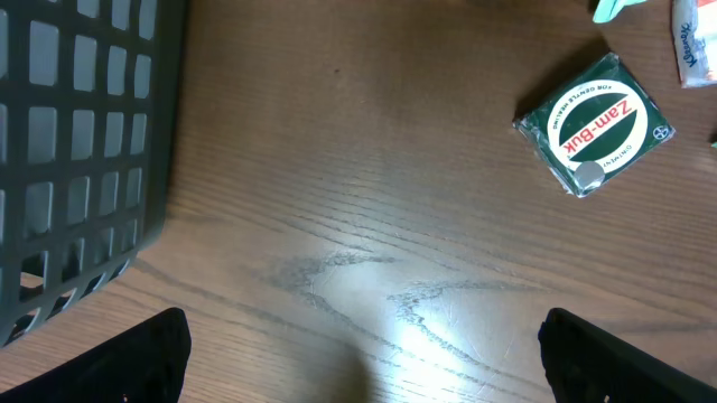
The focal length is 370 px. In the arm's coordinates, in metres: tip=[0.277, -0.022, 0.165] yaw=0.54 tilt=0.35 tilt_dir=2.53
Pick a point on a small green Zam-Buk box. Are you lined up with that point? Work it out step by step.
Small green Zam-Buk box: at (598, 124)
Going straight down, the gripper lands at: (394, 214)
Gap right in the picture ≈ 0.122 m
Gap up in the picture ≈ 0.065 m
Picture right, in the arm's axes = (cos(yaw), sin(yaw)) = (cos(0.54), sin(0.54)) = (0.858, 0.514)
Picture up, in the arm's axes = (-sin(yaw), cos(yaw)) = (-0.514, 0.858)
Move = gap right × picture right + gap up × picture up = 0.122 × (0.858, 0.514) + 0.065 × (-0.514, 0.858) = (0.071, 0.118) m
New position = tip + move = (0.277, -0.022) + (0.071, 0.118) = (0.348, 0.096) m
Length of the move = √(0.071² + 0.118²) = 0.138 m
Lined up (within 0.02 m)? 0.138 ≥ 0.02, so no
